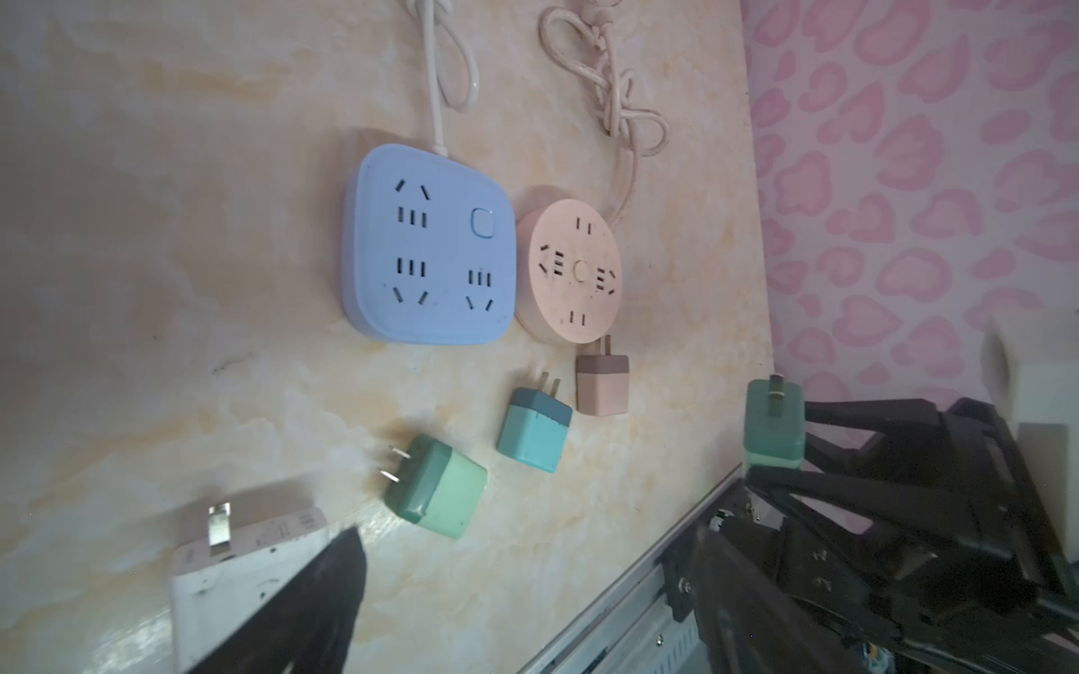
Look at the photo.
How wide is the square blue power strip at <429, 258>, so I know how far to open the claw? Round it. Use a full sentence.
The width across the square blue power strip at <429, 258> works out to 10 centimeters.

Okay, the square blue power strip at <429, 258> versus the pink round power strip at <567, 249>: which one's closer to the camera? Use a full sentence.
Comparing how far the square blue power strip at <429, 258> and the pink round power strip at <567, 249> are from the camera, the nearer is the square blue power strip.

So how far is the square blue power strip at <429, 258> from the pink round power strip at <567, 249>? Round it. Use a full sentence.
The direct distance between the square blue power strip at <429, 258> and the pink round power strip at <567, 249> works out to 11 centimeters.

